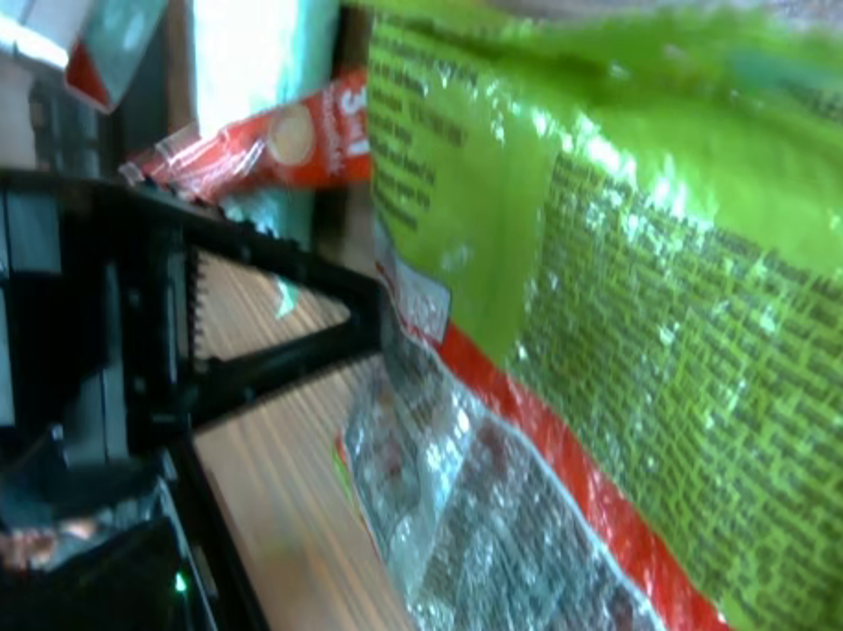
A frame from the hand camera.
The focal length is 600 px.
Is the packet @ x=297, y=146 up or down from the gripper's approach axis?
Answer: up
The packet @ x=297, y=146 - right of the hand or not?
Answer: no
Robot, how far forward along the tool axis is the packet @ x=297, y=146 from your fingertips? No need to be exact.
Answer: approximately 10 centimetres
